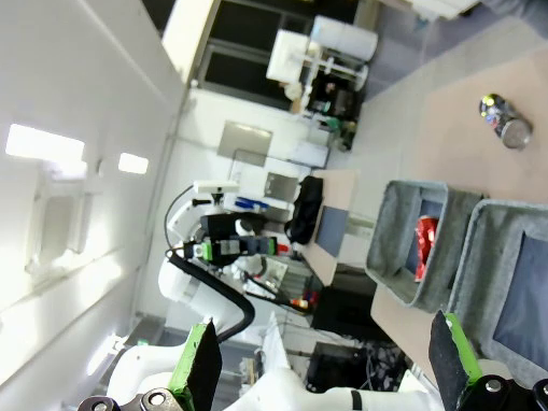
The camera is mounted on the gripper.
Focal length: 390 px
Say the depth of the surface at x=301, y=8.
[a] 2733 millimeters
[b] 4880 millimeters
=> b
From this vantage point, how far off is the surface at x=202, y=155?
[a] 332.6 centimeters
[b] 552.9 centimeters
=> b
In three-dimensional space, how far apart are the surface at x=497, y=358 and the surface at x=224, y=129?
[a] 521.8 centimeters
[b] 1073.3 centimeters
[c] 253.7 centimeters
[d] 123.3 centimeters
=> a
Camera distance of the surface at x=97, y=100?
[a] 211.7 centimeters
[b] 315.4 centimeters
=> b
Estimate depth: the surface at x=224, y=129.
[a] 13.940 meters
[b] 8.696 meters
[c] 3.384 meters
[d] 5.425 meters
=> d
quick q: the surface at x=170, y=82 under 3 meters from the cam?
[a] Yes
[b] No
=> b
